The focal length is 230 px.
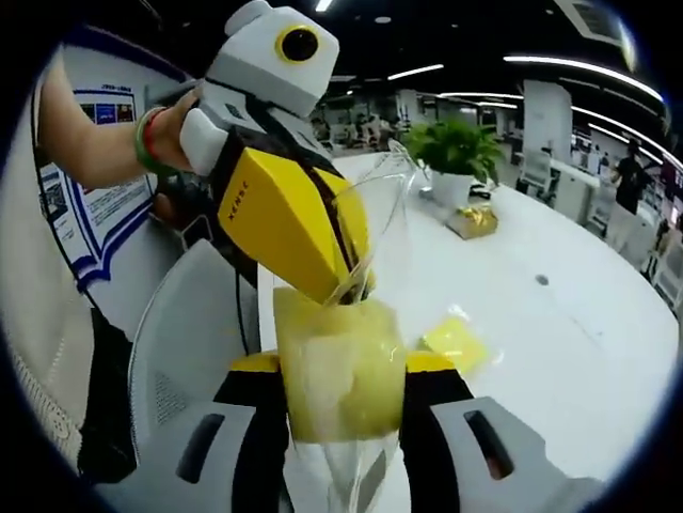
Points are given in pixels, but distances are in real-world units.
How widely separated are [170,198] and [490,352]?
2.018 m

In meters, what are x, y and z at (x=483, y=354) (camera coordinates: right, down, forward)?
(0.189, 0.136, 0.238)

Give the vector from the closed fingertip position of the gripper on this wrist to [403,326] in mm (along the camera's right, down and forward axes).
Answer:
(89, 66, 224)

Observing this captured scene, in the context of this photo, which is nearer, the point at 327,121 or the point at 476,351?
the point at 476,351

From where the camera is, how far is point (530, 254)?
17.88 inches

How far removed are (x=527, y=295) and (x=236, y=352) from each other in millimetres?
569

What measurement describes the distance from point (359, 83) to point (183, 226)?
202.45 inches

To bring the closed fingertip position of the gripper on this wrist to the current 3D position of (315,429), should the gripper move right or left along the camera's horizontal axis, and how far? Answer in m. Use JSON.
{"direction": "left", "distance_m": 0.021}

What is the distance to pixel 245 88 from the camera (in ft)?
0.313

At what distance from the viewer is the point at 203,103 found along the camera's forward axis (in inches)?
2.55

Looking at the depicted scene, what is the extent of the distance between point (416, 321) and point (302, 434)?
330 millimetres

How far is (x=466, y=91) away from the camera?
12.024ft

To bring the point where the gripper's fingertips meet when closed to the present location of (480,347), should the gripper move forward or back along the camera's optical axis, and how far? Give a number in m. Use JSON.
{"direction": "forward", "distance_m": 0.121}

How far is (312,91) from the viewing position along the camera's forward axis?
0.116 meters

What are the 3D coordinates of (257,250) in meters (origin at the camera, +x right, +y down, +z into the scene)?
(-0.024, -0.001, 0.060)

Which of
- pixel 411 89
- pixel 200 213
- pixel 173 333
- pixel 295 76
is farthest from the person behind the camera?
pixel 411 89

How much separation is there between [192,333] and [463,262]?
1.809 feet

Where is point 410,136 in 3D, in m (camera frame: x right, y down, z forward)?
(0.240, -0.417, 0.705)

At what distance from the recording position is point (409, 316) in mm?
367

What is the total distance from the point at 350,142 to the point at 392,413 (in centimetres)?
552.7

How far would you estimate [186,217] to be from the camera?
58.43 inches

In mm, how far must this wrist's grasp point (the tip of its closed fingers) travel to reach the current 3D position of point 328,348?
64

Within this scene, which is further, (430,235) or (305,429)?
(430,235)

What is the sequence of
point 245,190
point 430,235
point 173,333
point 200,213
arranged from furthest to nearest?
1. point 200,213
2. point 430,235
3. point 173,333
4. point 245,190

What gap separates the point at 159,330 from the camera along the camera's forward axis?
0.685 ft

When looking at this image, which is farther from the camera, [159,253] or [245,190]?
[159,253]

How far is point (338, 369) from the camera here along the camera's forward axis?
6.8cm
